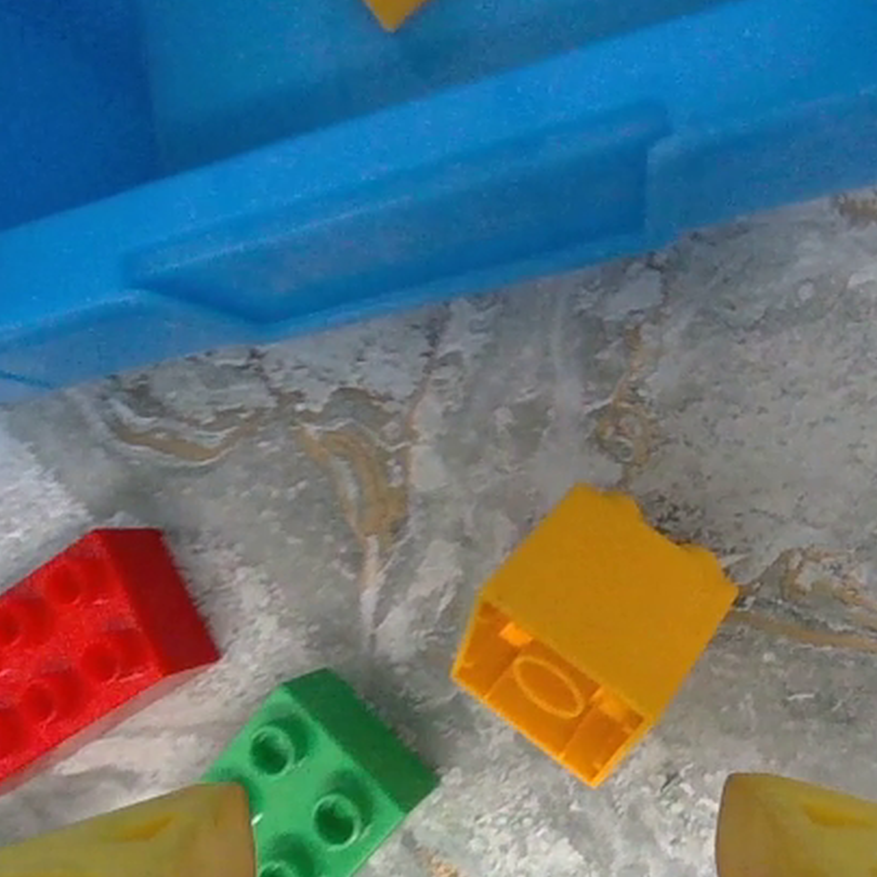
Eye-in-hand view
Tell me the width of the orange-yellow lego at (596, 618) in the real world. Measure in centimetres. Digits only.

3.1

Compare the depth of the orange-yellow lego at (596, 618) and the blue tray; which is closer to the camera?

orange-yellow lego

